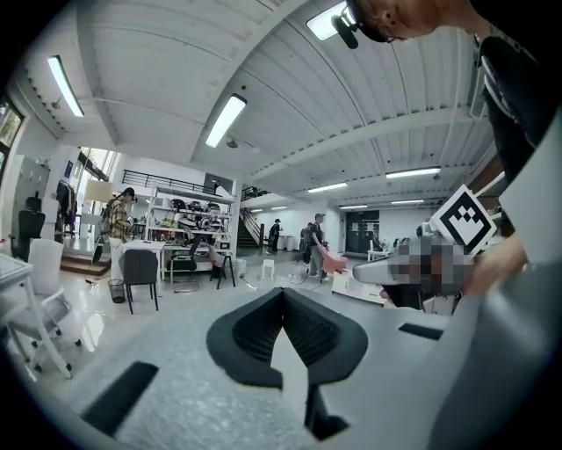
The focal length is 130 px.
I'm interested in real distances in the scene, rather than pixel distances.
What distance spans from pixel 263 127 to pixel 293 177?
85.03 inches

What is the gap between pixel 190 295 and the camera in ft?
5.66

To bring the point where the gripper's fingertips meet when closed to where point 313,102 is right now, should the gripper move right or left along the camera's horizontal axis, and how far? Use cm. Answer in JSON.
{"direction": "right", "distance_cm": 44.2}

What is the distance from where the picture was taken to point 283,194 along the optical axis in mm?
5101

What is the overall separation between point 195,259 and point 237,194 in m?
2.17

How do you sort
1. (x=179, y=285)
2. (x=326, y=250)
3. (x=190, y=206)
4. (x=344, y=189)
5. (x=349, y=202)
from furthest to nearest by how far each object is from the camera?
(x=349, y=202) → (x=344, y=189) → (x=326, y=250) → (x=190, y=206) → (x=179, y=285)

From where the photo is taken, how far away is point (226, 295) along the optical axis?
78.20 inches

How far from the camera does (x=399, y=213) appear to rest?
487.5 centimetres

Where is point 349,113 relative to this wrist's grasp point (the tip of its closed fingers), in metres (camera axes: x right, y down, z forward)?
(1.032, -1.705, 1.423)

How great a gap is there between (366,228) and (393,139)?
4.51m

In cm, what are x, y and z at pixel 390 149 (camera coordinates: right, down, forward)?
(227.0, -151.9, 208.2)

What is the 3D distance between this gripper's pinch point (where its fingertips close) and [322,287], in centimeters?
303.5

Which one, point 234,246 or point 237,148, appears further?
point 234,246

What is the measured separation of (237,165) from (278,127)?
6.159ft

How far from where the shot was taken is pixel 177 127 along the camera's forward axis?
1784mm

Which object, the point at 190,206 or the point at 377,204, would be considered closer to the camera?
the point at 190,206

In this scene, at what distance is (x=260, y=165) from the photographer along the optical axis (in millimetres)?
3440

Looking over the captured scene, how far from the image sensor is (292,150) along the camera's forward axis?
2694 mm

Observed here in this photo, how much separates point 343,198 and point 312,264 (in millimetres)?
3830

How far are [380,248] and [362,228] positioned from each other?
2471 millimetres

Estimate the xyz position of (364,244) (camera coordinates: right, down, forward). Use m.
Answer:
(3.843, 1.014, 5.453)

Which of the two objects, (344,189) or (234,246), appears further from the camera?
(344,189)

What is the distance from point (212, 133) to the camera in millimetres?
1680

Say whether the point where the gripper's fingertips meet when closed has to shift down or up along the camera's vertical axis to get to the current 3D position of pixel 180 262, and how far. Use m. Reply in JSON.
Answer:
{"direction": "down", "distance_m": 0.651}

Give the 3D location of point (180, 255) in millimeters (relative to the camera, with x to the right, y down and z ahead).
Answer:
(-2003, 650, 2226)

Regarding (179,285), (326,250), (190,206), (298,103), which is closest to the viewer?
(298,103)

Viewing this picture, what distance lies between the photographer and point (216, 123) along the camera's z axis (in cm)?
149.0
